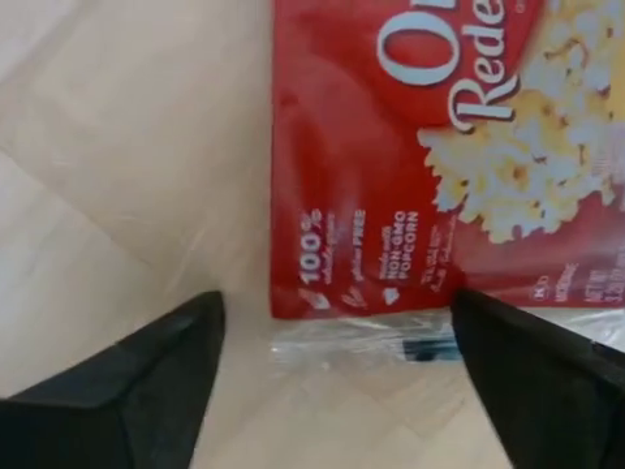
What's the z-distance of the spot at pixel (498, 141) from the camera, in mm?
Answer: 97 mm
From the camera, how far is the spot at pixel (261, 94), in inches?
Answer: 3.9 in
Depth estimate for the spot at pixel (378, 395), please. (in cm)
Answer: 12.2 cm
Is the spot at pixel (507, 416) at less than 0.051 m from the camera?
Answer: No
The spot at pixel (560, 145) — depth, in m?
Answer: 0.099 m
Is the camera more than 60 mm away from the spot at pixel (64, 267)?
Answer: Yes
